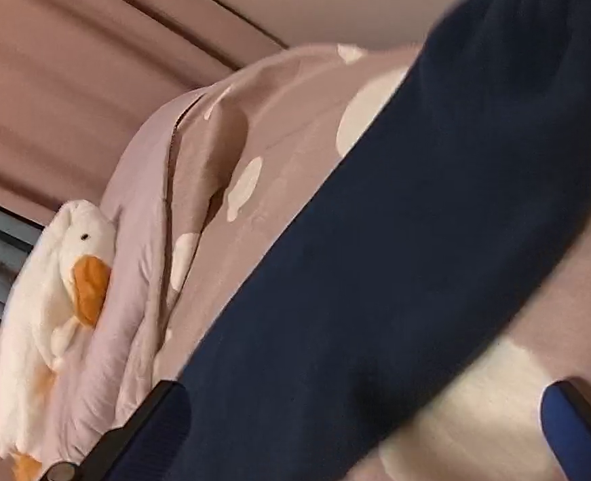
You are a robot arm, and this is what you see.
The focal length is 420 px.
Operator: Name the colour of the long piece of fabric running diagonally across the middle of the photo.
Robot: Dark navy blue
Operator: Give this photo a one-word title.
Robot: Bedding
Operator: Looking at this photo, what's the depth of the spot at pixel (502, 5)? (Unit: inches) Roughly is fine. Leave out the unit.
Robot: 6
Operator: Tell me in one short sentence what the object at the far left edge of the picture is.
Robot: It is a plush duck.
Operator: Distance of the spot at pixel (243, 171) from camera < 23 inches?
Robot: yes
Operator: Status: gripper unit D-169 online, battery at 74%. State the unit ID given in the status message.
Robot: D-169
Operator: Between the white duck plush located at (49, 310) and the garment located at (423, 229), which is nearer the lens?
Robot: garment
Operator: I'd like to know the distance between the garment located at (423, 229) and the white duck plush located at (49, 310). (Unit: inches) Roughly is fine. Leave out the unit.
Robot: 30
